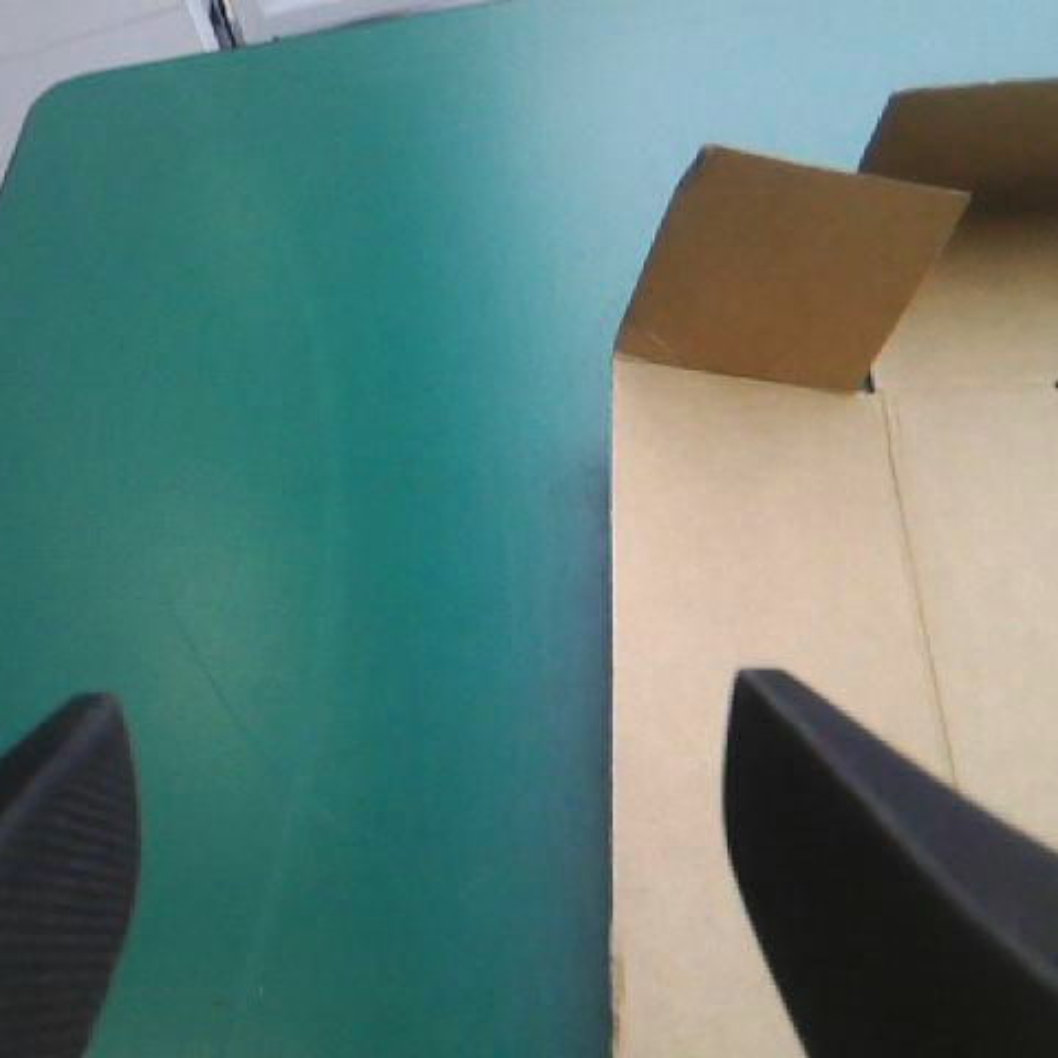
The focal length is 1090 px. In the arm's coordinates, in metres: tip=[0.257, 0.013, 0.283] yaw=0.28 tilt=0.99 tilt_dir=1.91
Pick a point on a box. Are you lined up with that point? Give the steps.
Box: pixel (895, 530)
Where the gripper would land if it went straight down: (502, 1056)
Gap right in the picture ≈ 0.139 m
Gap up in the picture ≈ 0.147 m
Picture right, in the arm's axes = (cos(yaw), sin(yaw)) = (cos(0.28), sin(0.28)) = (0.961, 0.276)
Picture up, in the arm's axes = (-sin(yaw), cos(yaw)) = (-0.276, 0.961)
Move = gap right × picture right + gap up × picture up = 0.139 × (0.961, 0.276) + 0.147 × (-0.276, 0.961) = (0.093, 0.180) m
Target = tip + move = (0.257, 0.013) + (0.093, 0.180) = (0.350, 0.193) m
Distance to move = √(0.093² + 0.180²) = 0.203 m
Lined up (within 0.02 m)? 0.203 ≥ 0.02, so no
